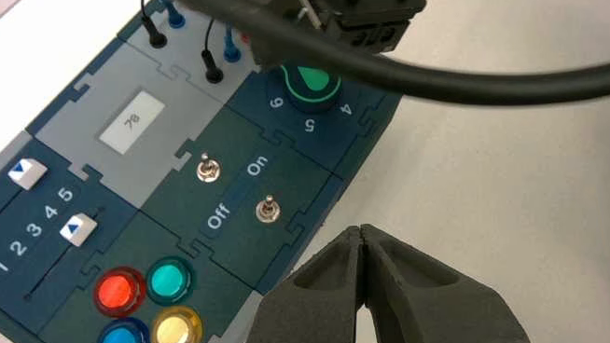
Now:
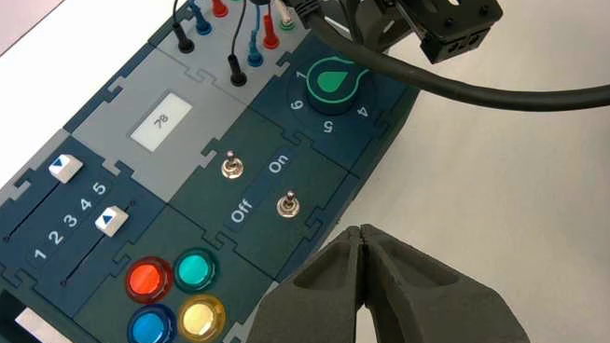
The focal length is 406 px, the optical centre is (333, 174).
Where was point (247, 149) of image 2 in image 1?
[224, 150]
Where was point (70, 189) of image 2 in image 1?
[33, 196]
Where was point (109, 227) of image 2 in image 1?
[76, 237]
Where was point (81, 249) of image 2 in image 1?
[46, 260]
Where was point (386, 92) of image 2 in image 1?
[370, 89]
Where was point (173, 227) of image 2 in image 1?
[146, 235]
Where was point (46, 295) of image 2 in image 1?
[8, 311]
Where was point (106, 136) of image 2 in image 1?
[73, 138]
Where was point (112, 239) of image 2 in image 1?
[79, 249]
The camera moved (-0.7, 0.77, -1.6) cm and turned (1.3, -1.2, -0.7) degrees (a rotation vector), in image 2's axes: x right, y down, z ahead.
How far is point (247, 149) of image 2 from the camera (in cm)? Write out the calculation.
Same point in image 1: (224, 150)
Lens distortion: small
Corrected for the turn = (224, 150) rotated by (-1.3, 1.2, 0.7) degrees = (233, 158)
Shift in x = 233 − 247 = -14 px
Pixels from centre = 233 − 333 = -100 px
Depth = (focal length × move right − pixels from centre × move ahead) / shift = (406 × (-0.7) − (-100) × (-1.6)) / (-14) = (-284.2 − 160) / (-14) = -444.2 / (-14) = 31.7 cm
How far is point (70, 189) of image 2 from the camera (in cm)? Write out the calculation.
Same point in image 1: (33, 196)
Lens distortion: small
Corrected for the turn = (33, 196) rotated by (-1.3, 1.2, 0.7) degrees = (45, 201)
Shift in x = 45 − 70 = -25 px
Pixels from centre = 45 − 333 = -288 px
Depth = (focal length × move right − pixels from centre × move ahead) / shift = (406 × (-0.7) − (-288) × (-1.6)) / (-25) = (-284.2 − 460.8) / (-25) = -745 / (-25) = 29.8 cm
